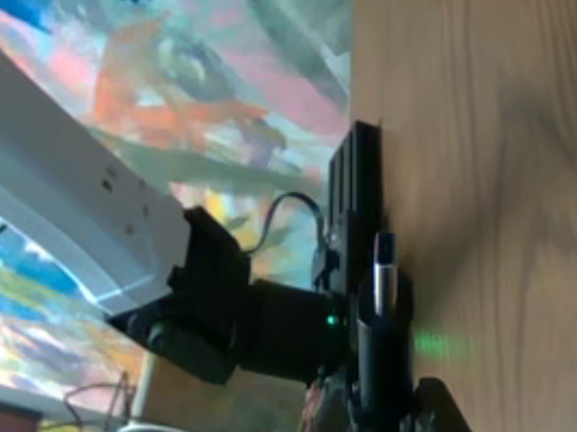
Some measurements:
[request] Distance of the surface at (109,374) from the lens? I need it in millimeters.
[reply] 1794 millimeters
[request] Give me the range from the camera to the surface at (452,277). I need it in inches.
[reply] 16.0 inches
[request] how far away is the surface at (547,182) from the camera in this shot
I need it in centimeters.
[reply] 33.7 centimeters
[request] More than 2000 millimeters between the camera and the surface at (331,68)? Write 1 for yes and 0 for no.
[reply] 0
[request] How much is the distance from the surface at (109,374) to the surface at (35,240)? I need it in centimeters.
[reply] 149.3 centimeters
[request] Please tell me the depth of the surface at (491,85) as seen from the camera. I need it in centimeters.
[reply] 42.3 centimeters
